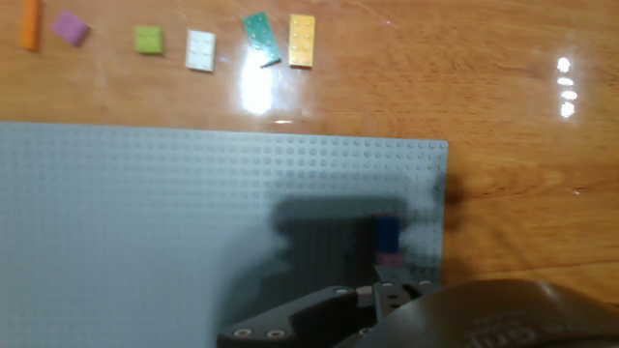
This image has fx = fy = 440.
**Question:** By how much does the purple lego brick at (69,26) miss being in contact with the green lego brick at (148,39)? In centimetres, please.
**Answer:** 3 cm.

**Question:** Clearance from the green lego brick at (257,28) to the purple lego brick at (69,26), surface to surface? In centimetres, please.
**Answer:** 10 cm.

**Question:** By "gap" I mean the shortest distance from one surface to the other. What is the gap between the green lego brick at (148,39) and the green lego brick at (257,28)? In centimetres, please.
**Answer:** 5 cm.

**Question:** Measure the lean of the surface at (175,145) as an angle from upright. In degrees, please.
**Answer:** 89 deg.

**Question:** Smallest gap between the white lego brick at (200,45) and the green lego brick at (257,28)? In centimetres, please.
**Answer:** 2 cm.

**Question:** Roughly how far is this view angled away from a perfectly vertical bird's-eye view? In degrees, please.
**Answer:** 8 deg.

